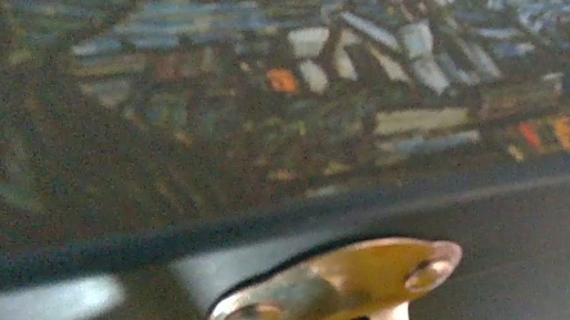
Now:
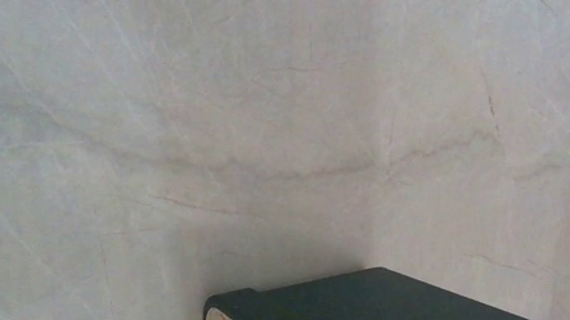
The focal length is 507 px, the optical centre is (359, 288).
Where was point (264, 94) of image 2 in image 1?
out of view
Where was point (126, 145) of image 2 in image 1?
out of view
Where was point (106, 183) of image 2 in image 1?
out of view
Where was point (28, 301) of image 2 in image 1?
out of view
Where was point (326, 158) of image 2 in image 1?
out of view
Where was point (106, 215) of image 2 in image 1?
out of view
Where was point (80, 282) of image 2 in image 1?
out of view
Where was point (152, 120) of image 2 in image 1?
out of view
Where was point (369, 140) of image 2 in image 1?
out of view
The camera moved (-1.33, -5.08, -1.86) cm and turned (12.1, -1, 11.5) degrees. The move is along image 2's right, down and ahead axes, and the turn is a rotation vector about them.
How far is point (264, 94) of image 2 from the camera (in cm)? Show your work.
In image 1: out of view, so can't triangulate
Depth ≈ 17.8 cm
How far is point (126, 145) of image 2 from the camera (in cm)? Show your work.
In image 1: out of view, so can't triangulate
Depth ≈ 15.7 cm
